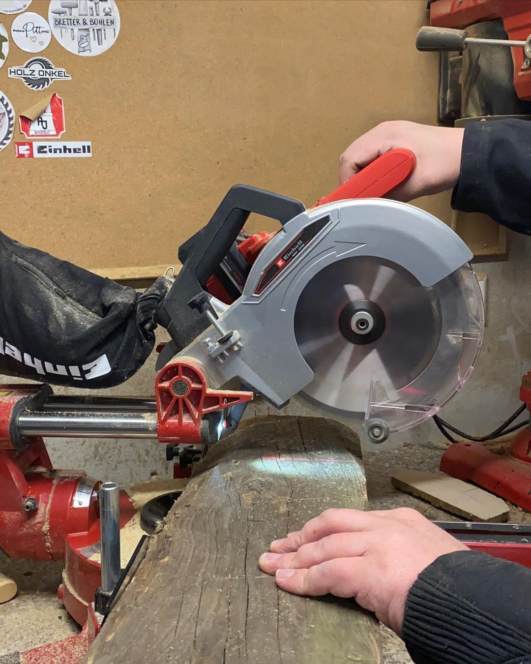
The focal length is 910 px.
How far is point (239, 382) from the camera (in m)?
1.05
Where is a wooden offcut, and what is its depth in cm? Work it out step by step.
Position in the image: (452, 495)
Opposite edges: (391, 474), (508, 515)
Size in pixels = sqrt((508 - 391)^2 + (515 - 474)^2) = 124 px
Physical size ≈ 17.5 cm
Distance = focal length * physical size / size in pixels = 910 * 17.5 / 124 = 128.4 cm
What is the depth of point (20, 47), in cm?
139.1
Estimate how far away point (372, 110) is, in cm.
151.0
